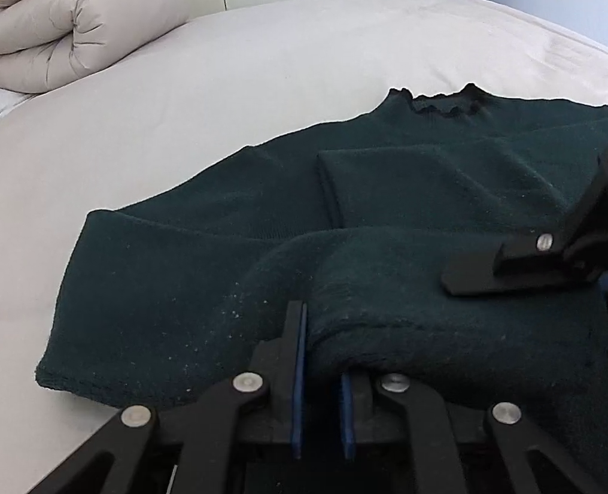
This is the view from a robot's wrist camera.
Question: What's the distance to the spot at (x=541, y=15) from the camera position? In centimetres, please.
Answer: 132.1 cm, roughly.

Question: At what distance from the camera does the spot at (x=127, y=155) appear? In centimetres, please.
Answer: Maybe 34.4 cm.

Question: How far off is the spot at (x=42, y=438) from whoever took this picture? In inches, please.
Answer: 5.5 in, roughly.

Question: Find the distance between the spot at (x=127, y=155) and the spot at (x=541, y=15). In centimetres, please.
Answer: Looks like 202.9 cm.

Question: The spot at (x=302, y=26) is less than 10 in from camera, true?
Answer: Nope

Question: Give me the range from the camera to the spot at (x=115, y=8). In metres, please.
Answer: 0.675 m, roughly.

